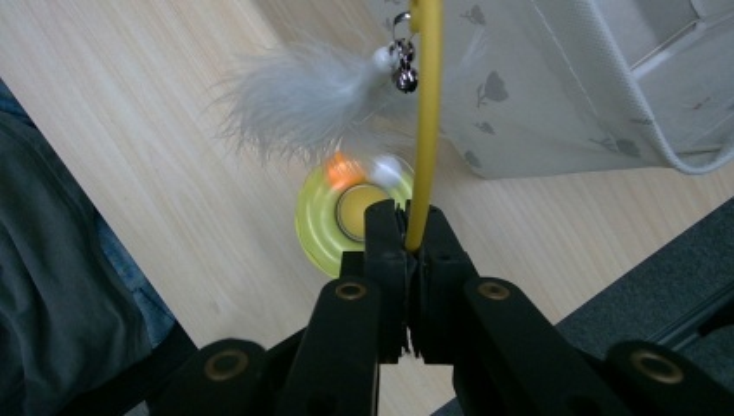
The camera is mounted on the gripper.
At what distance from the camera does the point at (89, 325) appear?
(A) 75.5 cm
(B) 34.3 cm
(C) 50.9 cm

B

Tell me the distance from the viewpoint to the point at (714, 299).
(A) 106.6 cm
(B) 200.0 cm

A

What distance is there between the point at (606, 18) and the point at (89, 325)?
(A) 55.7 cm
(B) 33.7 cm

A

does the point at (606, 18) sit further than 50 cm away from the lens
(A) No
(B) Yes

A

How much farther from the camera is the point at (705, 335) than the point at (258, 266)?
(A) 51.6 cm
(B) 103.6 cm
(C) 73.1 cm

C

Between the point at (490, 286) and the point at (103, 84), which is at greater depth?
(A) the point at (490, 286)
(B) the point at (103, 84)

B

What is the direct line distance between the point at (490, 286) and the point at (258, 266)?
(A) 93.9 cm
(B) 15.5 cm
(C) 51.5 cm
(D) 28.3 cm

D

